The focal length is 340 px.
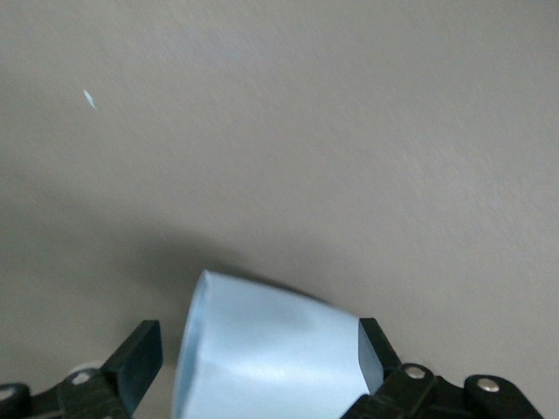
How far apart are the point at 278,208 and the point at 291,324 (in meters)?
0.068

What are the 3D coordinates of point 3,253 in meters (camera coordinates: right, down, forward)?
(-0.156, 0.023, 0.187)

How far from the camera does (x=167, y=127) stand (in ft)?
0.619

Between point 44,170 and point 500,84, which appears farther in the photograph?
point 500,84

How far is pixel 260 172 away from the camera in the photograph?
202 millimetres

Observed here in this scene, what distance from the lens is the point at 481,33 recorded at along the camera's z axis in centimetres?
20.6

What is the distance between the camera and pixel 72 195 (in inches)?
7.38

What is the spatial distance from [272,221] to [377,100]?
97 millimetres

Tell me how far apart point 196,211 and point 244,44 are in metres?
0.098

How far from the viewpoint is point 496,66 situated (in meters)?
0.212

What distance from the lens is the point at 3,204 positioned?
183 mm

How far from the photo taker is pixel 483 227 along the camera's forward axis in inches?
9.23

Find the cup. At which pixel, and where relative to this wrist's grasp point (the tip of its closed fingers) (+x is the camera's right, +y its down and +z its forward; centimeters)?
[270,358], offset (0.4, 1.2, 0.9)

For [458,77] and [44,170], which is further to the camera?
[458,77]

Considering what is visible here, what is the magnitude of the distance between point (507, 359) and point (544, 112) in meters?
0.186

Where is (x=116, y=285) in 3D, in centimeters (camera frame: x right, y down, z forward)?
(-9.9, 4.3, 20.1)

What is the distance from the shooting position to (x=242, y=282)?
20.0cm

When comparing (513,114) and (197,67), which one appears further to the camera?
(513,114)
